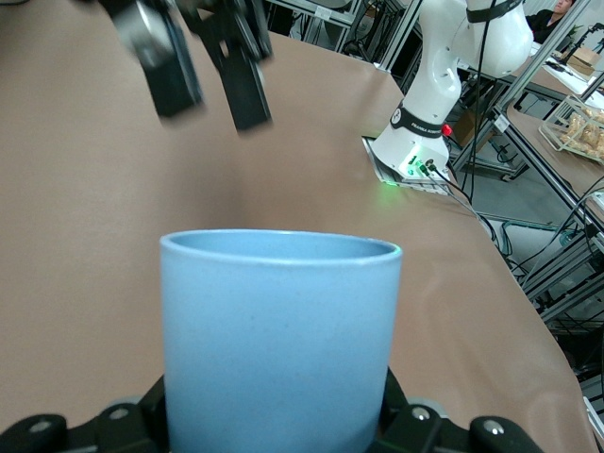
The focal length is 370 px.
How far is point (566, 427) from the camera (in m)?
0.572
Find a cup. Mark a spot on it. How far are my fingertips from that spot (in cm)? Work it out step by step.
Where the fingertips would meet: at (282, 368), depth ~ 16.4 cm
Cup: at (279, 316), depth ~ 8.9 cm
Ahead = object depth - fingertip depth = 8.9 - 16.4 = -7.5 cm
Right of the fingertips ~ 0.4 cm
Down from the fingertips ~ -4.1 cm
Total distance = sqrt(ahead**2 + right**2 + down**2) = sqrt((-7.5)**2 + 0.4**2 + (-4.1)**2) = 8.6 cm
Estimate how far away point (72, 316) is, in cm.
44.1
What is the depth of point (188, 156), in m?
0.710
